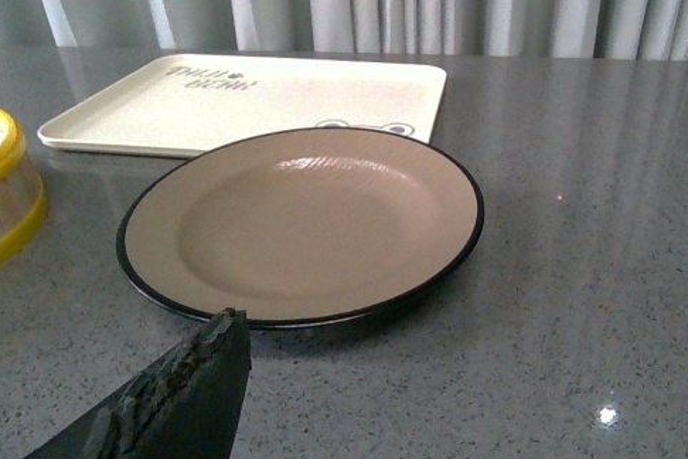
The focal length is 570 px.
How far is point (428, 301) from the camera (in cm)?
35.0
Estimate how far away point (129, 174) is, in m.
0.48
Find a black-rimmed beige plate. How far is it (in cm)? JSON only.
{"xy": [306, 227], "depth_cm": 39.2}
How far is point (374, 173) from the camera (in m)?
0.43
